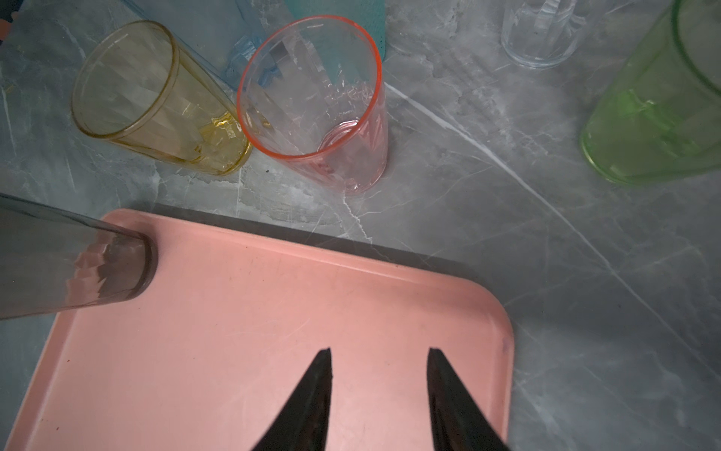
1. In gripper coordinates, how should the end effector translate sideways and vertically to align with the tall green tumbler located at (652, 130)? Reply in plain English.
Aligning the claw with the tall green tumbler located at (652, 130) in the tool frame takes 14.1 cm right and 6.7 cm up.
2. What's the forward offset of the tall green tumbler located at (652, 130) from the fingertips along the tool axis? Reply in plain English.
The remaining forward travel before the fingers are even with the tall green tumbler located at (652, 130) is 7.0 cm.
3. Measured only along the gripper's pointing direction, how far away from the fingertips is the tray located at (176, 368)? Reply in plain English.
Moving straight along its axis, the tool tip reaches the level of the tray located at (176, 368) after 7.5 cm.
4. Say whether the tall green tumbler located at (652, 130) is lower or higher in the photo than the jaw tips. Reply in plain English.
In the photo, the tall green tumbler located at (652, 130) appears higher than the jaw tips.
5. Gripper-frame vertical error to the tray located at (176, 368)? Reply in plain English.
The TCP, moving up or down in gripper coordinates to center on the tray located at (176, 368), needs to go 11.2 cm down.
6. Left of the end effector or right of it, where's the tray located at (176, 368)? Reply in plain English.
With the gripper as reference, the tray located at (176, 368) sits to the left.
